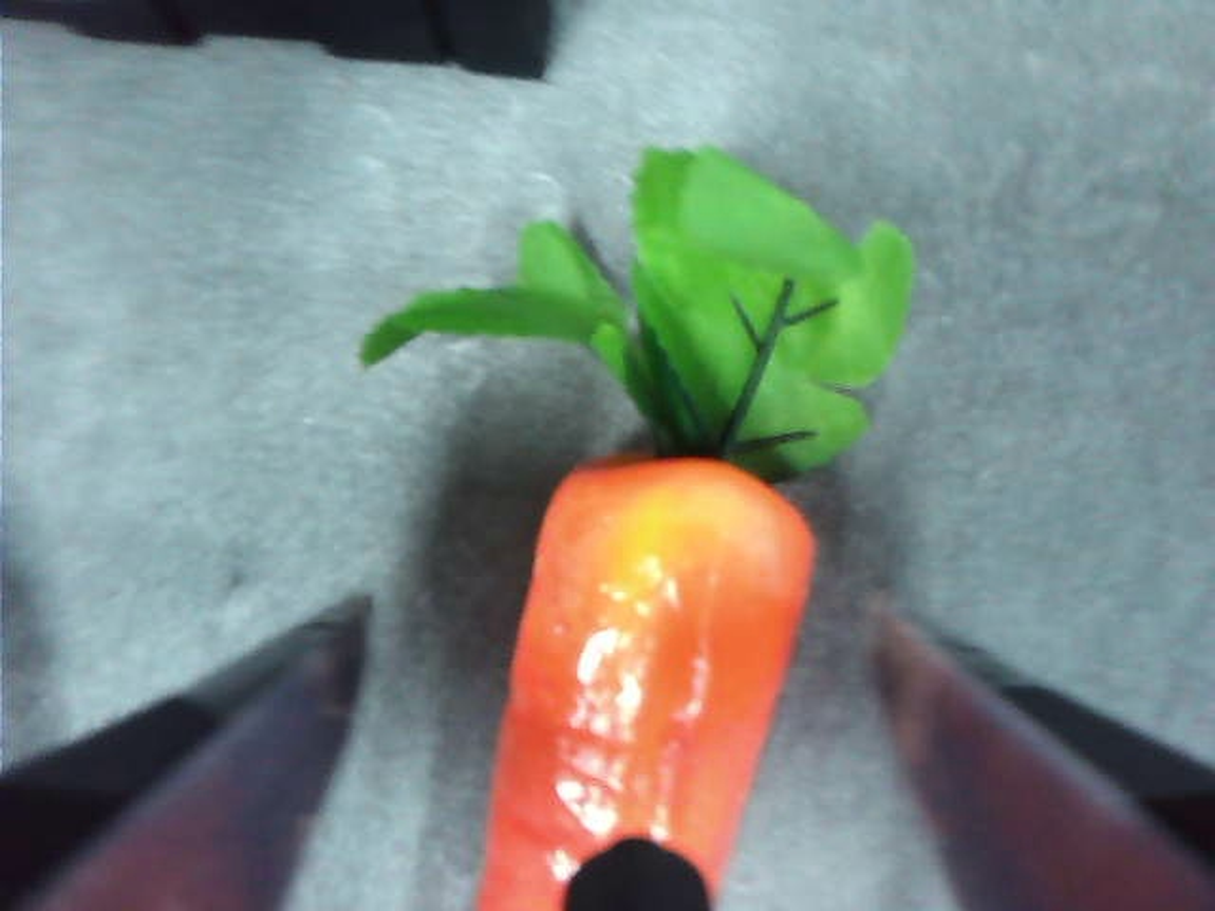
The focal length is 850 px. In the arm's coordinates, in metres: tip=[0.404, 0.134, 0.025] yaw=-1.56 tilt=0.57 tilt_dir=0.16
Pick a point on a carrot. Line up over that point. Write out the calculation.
Carrot: pixel (672, 570)
Where the gripper would land: (622, 617)
Gap right in the image ≈ 0.008 m
Gap up in the image ≈ 0.006 m
Image right, in the arm's axes = (cos(yaw), sin(yaw)) = (cos(-1.56), sin(-1.56)) = (0.011, -1.000)
Image up, in the arm's axes = (-sin(yaw), cos(yaw)) = (1.000, 0.011)
Move = gap right × image right + gap up × image up = 0.008 × (0.011, -1.000) + 0.006 × (1.000, 0.011) = (0.006, -0.008) m
Target = tip + move = (0.404, 0.134) + (0.006, -0.008) = (0.410, 0.126) m
Distance to move = √(0.006² + (-0.008)²) = 0.010 m
Lined up already (within 0.02 m)? 0.010 < 0.02, so yes
